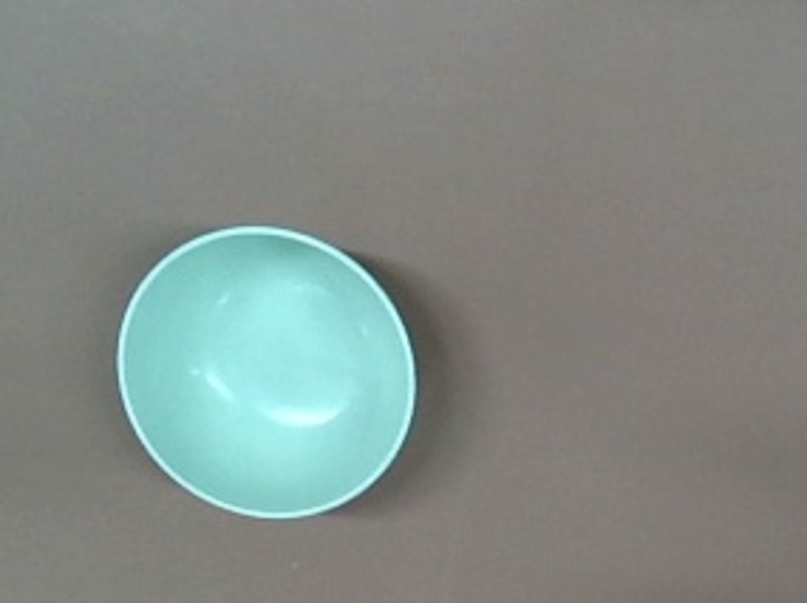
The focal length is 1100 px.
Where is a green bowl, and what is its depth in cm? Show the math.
Location: (264, 355)
Edge pixels: (120, 372), (414, 372)
Apparent span = 414 - 120 = 294 px
Real span ≈ 13.4 cm
Depth = focal length · real span / apparent span = 1100 · 13.4 / 294 = 50.1 cm
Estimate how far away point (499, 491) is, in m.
0.564
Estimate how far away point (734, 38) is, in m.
0.496
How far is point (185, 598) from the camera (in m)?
0.586
